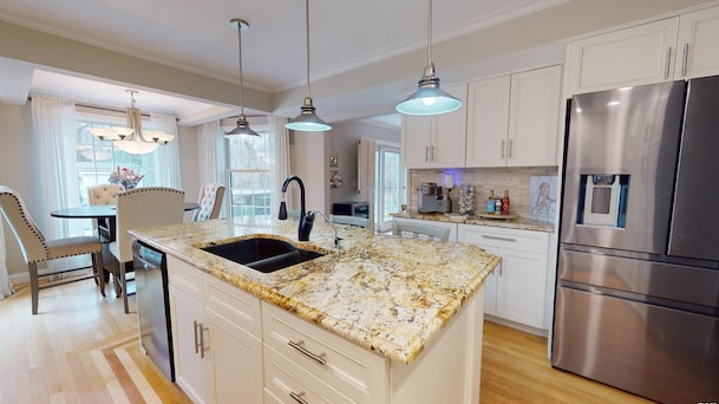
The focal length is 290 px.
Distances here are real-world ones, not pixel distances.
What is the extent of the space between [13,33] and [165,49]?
94cm

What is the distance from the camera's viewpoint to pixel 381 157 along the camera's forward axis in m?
6.65

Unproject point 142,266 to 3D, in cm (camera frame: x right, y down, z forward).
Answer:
(-136, 40, 183)

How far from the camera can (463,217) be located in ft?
8.97

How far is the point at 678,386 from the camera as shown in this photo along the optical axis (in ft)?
5.34

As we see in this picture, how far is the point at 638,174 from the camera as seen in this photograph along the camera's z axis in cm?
165

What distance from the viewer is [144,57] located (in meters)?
2.74

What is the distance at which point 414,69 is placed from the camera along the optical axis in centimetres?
254

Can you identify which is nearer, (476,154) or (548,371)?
(548,371)

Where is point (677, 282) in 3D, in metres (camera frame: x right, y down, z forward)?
(1.71, 0.43, 1.58)

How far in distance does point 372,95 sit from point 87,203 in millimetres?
4021

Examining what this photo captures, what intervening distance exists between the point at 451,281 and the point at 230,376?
1033 millimetres

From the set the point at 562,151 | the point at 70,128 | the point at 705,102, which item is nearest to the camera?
the point at 705,102

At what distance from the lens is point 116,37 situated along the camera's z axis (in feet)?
7.88

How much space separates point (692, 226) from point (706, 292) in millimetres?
345

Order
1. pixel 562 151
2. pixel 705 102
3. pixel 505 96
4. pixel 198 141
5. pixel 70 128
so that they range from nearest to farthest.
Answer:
1. pixel 705 102
2. pixel 562 151
3. pixel 505 96
4. pixel 70 128
5. pixel 198 141

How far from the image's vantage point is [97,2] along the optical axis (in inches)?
76.0

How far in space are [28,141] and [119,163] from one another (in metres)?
0.93

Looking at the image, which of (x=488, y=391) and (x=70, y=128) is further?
(x=70, y=128)

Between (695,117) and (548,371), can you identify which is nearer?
(695,117)

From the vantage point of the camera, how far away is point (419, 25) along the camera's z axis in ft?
7.32

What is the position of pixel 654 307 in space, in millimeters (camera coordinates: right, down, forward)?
(1656, 592, 1645)

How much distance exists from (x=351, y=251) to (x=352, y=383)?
0.74 metres
